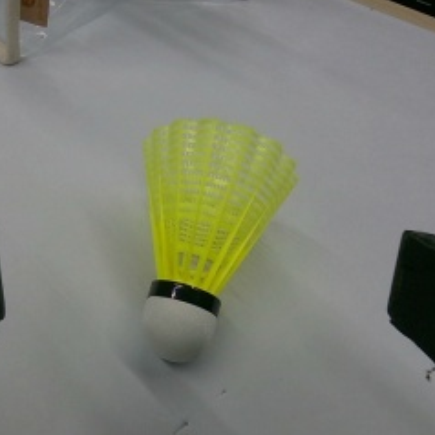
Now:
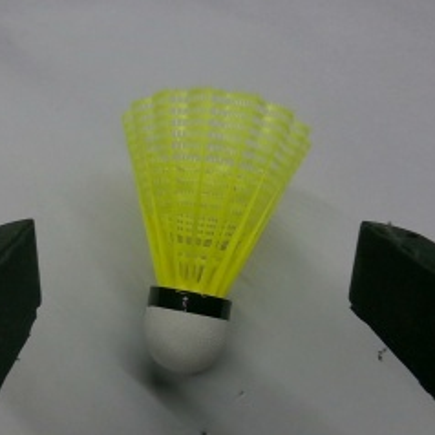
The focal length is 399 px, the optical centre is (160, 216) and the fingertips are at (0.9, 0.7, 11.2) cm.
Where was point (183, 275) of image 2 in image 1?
[181, 271]
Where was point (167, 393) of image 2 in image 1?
[154, 382]
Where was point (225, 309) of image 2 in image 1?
[216, 306]
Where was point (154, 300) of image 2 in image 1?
[153, 291]
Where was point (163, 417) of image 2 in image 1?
[149, 403]
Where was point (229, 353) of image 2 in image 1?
[214, 354]
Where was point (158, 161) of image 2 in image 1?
[168, 176]
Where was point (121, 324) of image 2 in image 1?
[120, 318]
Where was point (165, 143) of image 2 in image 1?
[175, 161]
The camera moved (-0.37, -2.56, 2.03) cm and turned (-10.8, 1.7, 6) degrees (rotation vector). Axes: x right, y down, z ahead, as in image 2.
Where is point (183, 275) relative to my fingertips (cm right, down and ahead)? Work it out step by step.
Match in image 1: (181, 271)
Lens distortion: small
Without the rotation = (181, 271) rotated by (10.8, -1.7, -6) degrees = (171, 194)
Parallax in y = 194 - 275 = -81 px
Pixels from centre = 194 - 216 = -22 px
Depth = (focal length * move down - pixels from centre * move ahead) / parallax = (399 * (-2.56) - (-22) * 2.03) / (-81) = (-1021.44 - (-44.66)) / (-81) = -976.78 / (-81) = 12.1 cm
Right of the camera = (x - centre x) * depth / focal length = (183 - 160) * 12.1 / 399 = 0.7 cm
Down from the camera = (y - centre y) * depth / focal length = (275 - 216) * 12.1 / 399 = 1.8 cm
From the fingertips = (right, down, depth) - fingertips = (0.7, 1.8, 12.1) - (0.9, 0.7, 11.2) = (-0.2, 1.1, 0.9) cm
Would closing now pinch that exact spot? maybe
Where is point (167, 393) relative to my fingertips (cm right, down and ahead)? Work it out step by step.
Match in image 1: (154, 382)
Lens distortion: small
Without the rotation = (154, 382) rotated by (10.8, -1.7, -6) degrees = (155, 300)
Parallax in y = 300 - 393 = -93 px
Pixels from centre = 300 - 216 = 84 px
Depth = (focal length * move down - pixels from centre * move ahead) / parallax = (399 * (-2.56) - 84 * 2.03) / (-93) = (-1021.44 - 170.52) / (-93) = -1191.96 / (-93) = 12.8 cm
Right of the camera = (x - centre x) * depth / focal length = (167 - 160) * 12.8 / 399 = 0.2 cm
Down from the camera = (y - centre y) * depth / focal length = (393 - 216) * 12.8 / 399 = 5.7 cm
From the fingertips = (right, down, depth) - fingertips = (0.2, 5.7, 12.8) - (0.9, 0.7, 11.2) = (-0.7, 5.0, 1.6) cm
Would closing now pinch that exact spot? no
